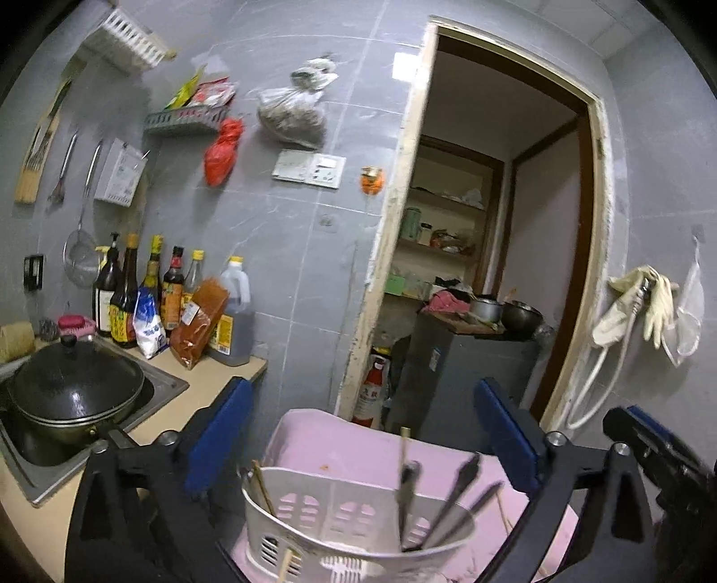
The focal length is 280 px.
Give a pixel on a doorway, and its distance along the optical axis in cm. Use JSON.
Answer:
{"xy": [484, 251], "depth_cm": 182.5}

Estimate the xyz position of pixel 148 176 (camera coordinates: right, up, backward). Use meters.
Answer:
(-0.658, 0.393, -0.598)

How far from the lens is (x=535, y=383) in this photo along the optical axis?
3.445 feet

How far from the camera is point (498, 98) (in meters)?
1.233

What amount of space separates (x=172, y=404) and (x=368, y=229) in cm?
56.7

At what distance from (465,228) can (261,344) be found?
1794 mm

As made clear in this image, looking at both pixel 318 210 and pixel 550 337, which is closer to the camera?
pixel 318 210

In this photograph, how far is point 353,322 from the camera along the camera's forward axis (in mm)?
680

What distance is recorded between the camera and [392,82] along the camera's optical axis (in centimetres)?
58.6

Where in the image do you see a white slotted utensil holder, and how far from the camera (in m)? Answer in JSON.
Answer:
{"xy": [341, 516], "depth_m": 0.204}

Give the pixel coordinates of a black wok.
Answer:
(72,395)

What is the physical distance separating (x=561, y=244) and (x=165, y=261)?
1.594 m

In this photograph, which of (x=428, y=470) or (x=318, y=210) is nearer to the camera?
(x=428, y=470)

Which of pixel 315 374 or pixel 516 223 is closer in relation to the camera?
pixel 315 374

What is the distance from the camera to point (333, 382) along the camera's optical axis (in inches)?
27.56

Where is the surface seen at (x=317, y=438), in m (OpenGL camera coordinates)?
(-0.070, -0.219, -0.404)

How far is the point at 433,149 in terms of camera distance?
1.762 metres

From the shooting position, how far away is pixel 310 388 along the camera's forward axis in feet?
2.300

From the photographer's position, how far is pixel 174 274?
608 mm

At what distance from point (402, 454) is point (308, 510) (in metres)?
0.246

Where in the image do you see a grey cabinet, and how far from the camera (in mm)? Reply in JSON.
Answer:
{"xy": [462, 377], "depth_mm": 1063}
